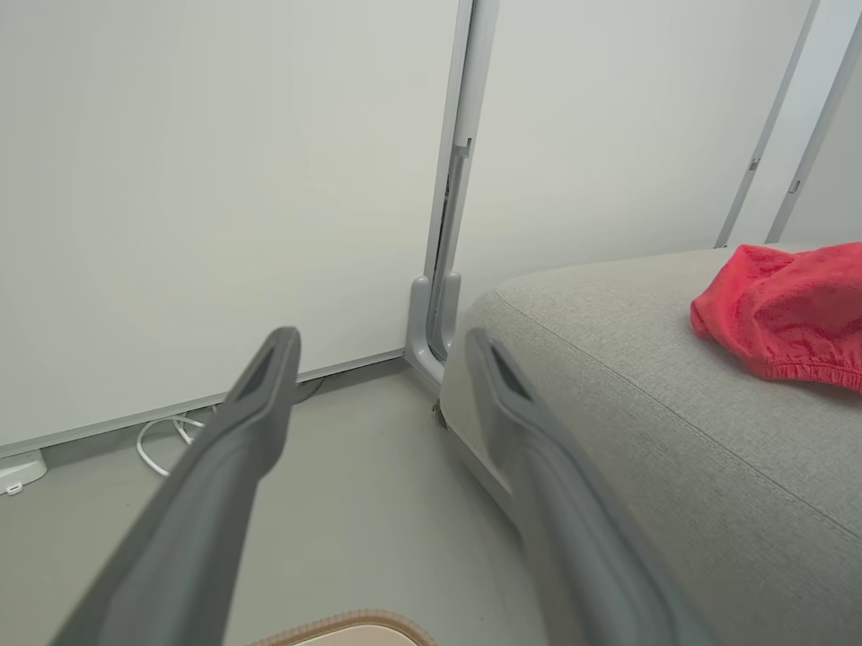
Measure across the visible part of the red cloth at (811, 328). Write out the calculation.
True size: about 12.2 cm
Opposite edges: (803, 380), (826, 247)
Size in the image = sqrt((826 - 803)^2 + (380 - 247)^2) = 135 px
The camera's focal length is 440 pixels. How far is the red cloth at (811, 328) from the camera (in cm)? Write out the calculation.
Distance from the camera = focal length * true size / size in the image = 440 * 12.2 / 135 = 39.8 cm
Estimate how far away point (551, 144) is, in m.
0.876
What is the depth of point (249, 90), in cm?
57.1
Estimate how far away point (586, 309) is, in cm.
52.5
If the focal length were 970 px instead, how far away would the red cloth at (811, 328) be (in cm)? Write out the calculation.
Distance from the camera = focal length * true size / size in the image = 970 * 12.2 / 135 = 87.7 cm
